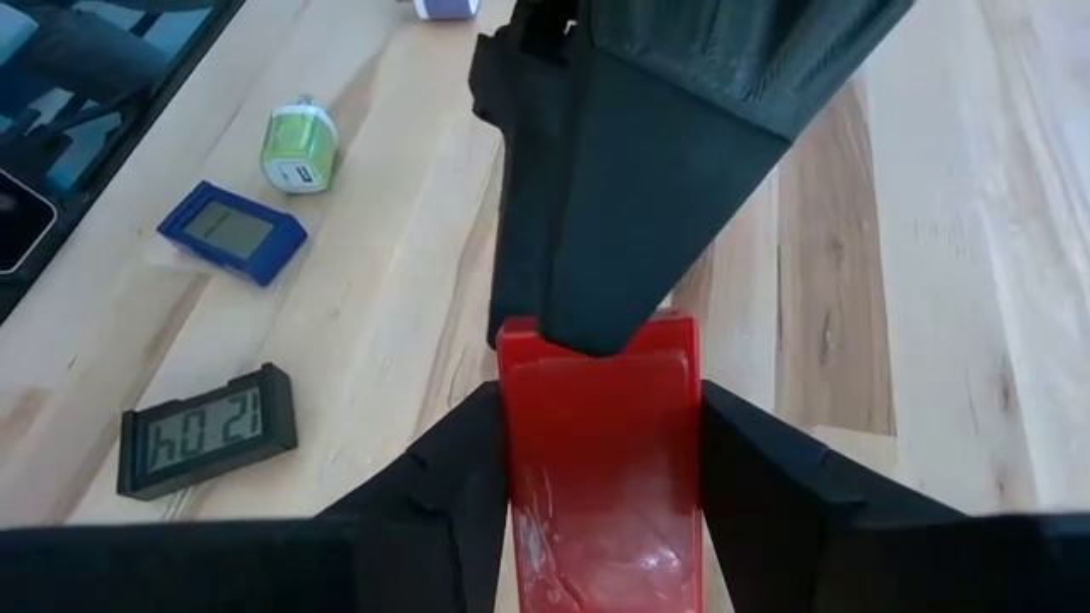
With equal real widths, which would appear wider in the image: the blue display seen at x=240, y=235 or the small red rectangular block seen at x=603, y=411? the small red rectangular block
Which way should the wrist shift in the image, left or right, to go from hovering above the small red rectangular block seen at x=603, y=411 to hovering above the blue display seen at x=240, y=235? left
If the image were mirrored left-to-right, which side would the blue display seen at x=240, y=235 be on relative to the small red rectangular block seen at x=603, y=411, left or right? right
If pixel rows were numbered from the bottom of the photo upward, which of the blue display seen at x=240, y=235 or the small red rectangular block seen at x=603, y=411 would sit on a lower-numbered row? the small red rectangular block
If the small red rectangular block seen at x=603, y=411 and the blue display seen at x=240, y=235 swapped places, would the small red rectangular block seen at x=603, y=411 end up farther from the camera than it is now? yes
